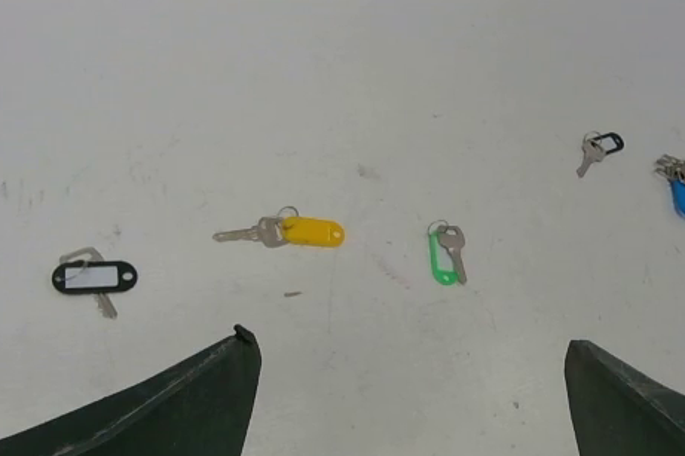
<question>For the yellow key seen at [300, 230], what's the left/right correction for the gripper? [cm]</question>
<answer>Left by 9.4 cm</answer>
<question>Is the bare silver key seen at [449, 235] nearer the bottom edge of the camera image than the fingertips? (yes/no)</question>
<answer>No</answer>
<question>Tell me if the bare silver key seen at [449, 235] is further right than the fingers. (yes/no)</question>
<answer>Yes</answer>
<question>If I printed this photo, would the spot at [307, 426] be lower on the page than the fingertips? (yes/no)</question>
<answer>Yes</answer>
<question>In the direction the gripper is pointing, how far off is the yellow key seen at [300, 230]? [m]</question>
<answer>0.226 m</answer>
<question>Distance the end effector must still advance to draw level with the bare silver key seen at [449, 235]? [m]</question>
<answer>0.258 m</answer>
